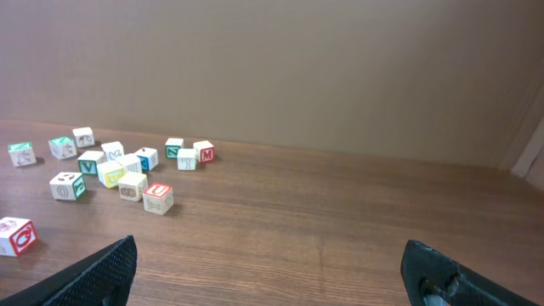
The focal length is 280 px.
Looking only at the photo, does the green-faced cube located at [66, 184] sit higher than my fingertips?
yes
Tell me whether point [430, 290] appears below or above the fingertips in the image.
below
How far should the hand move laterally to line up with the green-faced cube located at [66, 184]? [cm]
left by 29
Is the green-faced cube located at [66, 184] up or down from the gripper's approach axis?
down
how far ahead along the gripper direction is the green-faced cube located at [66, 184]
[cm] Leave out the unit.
26
